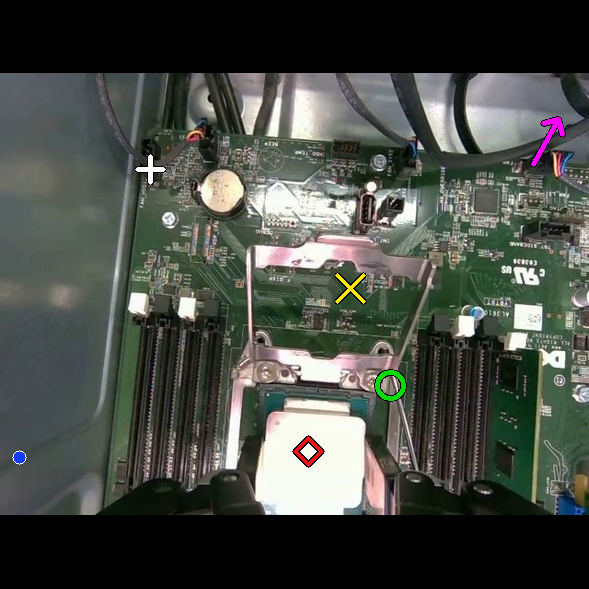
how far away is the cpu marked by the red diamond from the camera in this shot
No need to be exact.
Approximately 151mm.
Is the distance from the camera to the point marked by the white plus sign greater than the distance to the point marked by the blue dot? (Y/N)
Y.
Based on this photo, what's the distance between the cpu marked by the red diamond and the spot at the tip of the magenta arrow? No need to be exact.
Approximately 207mm.
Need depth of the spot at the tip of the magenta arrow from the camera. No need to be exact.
Approximately 187mm.
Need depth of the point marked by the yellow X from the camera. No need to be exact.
Approximately 168mm.
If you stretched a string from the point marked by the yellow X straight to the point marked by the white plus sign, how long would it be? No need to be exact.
Approximately 106mm.
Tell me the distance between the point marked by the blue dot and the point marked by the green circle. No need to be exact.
Approximately 138mm.
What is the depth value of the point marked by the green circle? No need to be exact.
Approximately 163mm.
